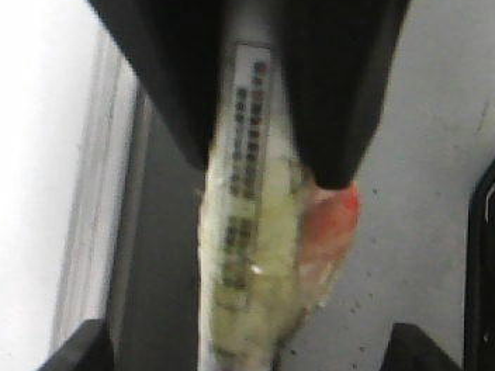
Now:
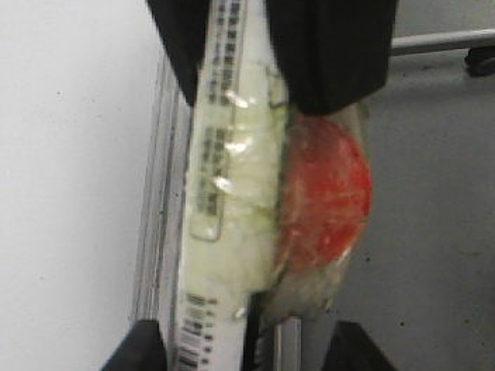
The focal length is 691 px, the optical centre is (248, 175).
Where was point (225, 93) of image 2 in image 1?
moved
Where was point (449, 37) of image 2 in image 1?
out of view
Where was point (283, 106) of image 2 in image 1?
moved
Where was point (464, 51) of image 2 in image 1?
out of view
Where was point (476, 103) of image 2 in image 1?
out of view
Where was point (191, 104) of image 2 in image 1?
moved
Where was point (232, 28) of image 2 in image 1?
moved
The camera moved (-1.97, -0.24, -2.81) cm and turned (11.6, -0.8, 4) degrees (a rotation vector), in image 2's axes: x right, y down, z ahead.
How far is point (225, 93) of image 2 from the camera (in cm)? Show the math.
In image 1: it moved, so can't triangulate
Estimated depth: about 10.2 cm
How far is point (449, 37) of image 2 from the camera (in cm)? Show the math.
In image 1: out of view, so can't triangulate
Estimated depth: about 117.5 cm
